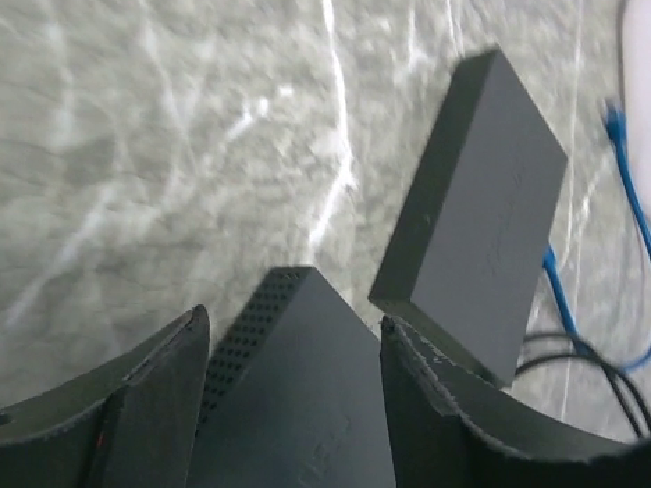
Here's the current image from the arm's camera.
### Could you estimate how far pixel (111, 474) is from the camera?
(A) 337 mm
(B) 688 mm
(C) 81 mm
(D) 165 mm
C

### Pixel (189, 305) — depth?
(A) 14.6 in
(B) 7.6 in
B

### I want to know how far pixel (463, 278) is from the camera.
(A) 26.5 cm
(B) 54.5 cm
A

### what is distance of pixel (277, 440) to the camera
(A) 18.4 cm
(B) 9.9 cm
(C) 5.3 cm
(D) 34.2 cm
A

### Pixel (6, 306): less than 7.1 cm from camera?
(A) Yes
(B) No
B

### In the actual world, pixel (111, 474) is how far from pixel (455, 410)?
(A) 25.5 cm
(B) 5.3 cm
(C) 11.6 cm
B

